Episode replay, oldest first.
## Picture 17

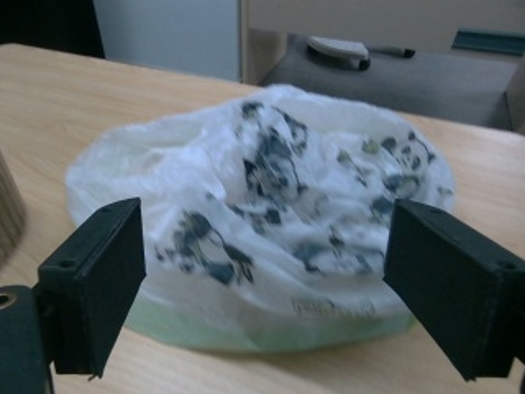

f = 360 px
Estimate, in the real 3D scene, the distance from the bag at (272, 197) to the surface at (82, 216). 5.3 inches
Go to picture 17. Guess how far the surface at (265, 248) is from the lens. 7.5 inches
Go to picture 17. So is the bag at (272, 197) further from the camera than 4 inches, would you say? Yes
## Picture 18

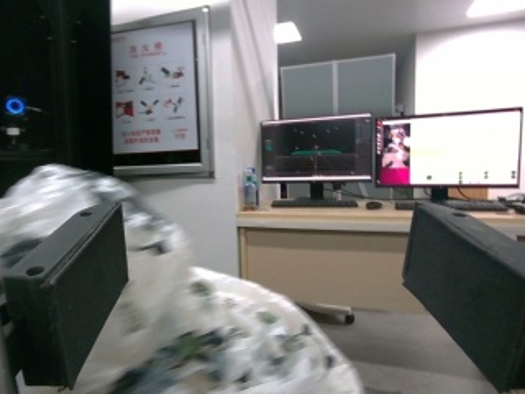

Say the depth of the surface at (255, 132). 75.5 inches
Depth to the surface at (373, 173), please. 72.7 inches
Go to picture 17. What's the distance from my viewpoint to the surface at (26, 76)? 19.2 inches
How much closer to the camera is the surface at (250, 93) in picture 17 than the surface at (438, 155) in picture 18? 50.0 inches
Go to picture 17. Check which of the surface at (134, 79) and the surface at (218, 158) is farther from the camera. The surface at (134, 79)
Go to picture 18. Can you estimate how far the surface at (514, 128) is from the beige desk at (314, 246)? 39.6 inches
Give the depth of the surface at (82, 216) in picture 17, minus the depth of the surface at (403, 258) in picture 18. -49.7 inches
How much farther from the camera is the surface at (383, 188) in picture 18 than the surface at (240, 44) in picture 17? 12.9 inches
